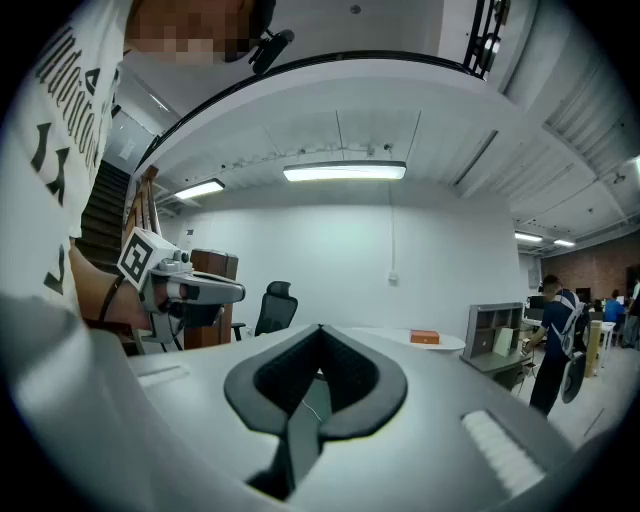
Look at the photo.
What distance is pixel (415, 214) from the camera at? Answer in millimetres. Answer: Depth: 1618 millimetres.
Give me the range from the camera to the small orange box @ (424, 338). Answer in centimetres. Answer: 102.0 centimetres or so.
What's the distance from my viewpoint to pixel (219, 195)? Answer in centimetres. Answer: That's 248.8 centimetres.
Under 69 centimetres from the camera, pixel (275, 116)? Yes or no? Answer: no
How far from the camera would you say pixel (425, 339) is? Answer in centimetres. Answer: Its depth is about 101.4 centimetres.
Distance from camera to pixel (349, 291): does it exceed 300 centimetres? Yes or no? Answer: no
